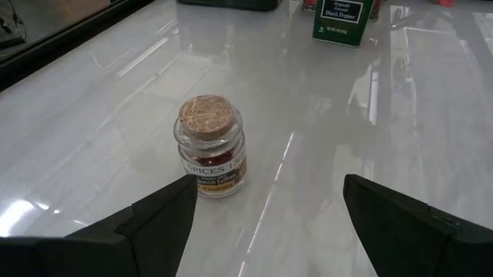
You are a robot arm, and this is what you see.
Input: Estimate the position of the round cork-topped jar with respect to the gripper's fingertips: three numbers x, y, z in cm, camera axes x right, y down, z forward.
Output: -3.0, -2.2, 1.7
